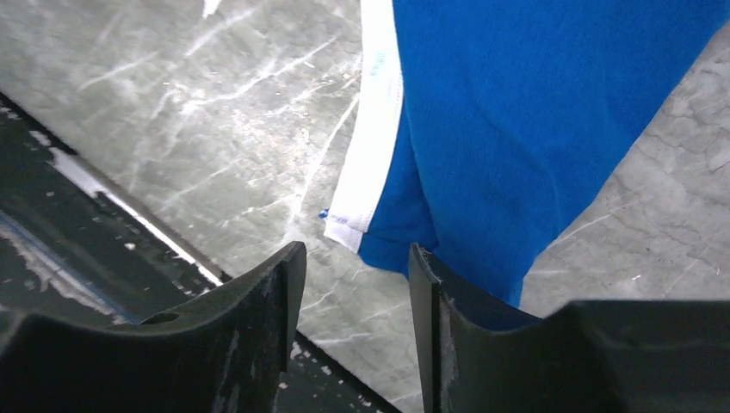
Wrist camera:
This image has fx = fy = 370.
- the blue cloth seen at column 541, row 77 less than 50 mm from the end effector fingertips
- No
